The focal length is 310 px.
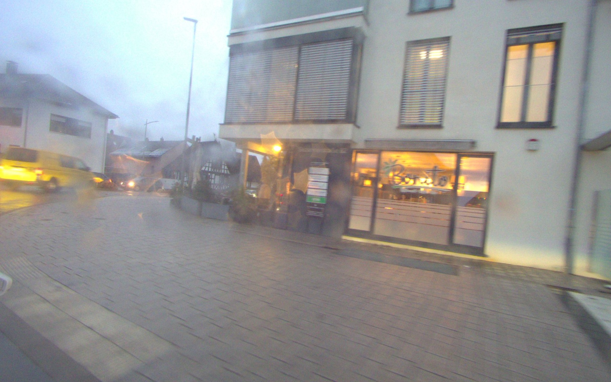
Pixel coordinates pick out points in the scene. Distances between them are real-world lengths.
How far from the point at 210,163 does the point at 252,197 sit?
4346 centimetres

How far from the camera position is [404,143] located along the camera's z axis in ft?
29.2

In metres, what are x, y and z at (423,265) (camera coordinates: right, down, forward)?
(2.59, 1.41, 6.97)

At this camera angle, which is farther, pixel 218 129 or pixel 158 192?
pixel 158 192

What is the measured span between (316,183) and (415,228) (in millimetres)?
3350

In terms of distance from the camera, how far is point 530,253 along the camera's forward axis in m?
7.73

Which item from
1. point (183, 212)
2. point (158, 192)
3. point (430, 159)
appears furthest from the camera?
point (158, 192)

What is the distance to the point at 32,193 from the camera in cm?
1391

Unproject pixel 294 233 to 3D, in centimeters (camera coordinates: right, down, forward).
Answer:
(-41, 108, 1034)

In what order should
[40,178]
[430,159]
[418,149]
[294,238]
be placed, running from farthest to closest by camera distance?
[40,178] → [430,159] → [294,238] → [418,149]

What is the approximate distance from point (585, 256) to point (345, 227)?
588cm

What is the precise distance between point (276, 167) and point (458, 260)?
6.57 meters

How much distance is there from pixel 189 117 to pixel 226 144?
441cm

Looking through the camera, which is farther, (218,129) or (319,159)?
(218,129)

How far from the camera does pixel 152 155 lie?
192ft

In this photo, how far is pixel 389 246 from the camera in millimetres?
9183

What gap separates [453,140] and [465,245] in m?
2.75

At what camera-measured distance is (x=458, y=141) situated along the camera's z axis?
8281 millimetres

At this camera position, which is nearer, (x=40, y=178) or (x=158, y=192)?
(x=40, y=178)

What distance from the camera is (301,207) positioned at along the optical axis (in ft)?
34.4

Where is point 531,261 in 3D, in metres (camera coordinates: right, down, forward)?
(5.53, 1.46, 7.72)

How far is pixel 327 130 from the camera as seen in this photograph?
31.0 feet

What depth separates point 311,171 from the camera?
10.3 meters
